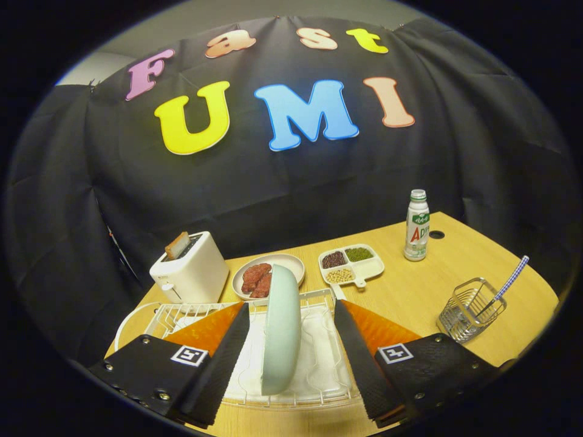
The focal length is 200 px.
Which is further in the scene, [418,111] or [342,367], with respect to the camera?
[418,111]

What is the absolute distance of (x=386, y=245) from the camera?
0.57m

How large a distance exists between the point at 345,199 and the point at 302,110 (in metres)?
0.45

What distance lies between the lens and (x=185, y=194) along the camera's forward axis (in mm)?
694

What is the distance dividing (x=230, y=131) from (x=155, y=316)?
0.71m

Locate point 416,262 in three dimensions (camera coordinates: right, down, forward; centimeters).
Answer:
(33.8, 13.3, 45.0)

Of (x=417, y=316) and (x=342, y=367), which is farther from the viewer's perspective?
(x=417, y=316)

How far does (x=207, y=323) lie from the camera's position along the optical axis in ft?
0.33

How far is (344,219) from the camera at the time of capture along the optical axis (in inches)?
31.99

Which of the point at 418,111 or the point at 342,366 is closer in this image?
the point at 342,366

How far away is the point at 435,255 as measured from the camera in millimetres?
450

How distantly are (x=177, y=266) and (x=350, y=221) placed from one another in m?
0.68

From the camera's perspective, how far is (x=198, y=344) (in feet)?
0.25

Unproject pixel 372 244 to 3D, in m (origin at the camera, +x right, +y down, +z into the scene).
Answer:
(0.262, 0.094, 0.601)

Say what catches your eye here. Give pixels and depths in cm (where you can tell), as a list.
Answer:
- blue-and-white checked handle (512,278)
- shallow cream-coloured round dish (289,264)
- white wire dish rack (320,388)
- green label (419,218): 40.7 cm
- white three-compartment tray (371,267): 46.9 cm
- white toaster (190,274): 38.2 cm

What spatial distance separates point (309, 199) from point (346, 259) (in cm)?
33.4

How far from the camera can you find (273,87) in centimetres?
61.4

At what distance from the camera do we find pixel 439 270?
1.268 ft
